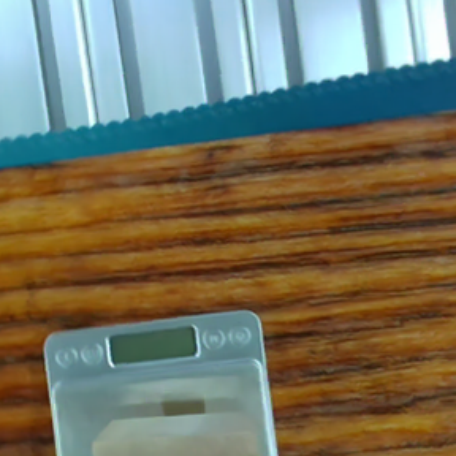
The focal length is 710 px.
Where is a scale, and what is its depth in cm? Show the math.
Position in the image: (152, 347)
Endpoints: (53, 421), (267, 395)
Size in pixels = sqrt((267 - 53)^2 + (421 - 395)^2) = 216 px
Physical size ≈ 10.3 cm
Depth = focal length * physical size / size in pixels = 710 * 10.3 / 216 = 33.9 cm
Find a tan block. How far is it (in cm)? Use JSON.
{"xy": [170, 452], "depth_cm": 34.3}
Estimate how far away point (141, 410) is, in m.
0.343
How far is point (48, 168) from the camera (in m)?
0.355
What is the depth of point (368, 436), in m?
0.352
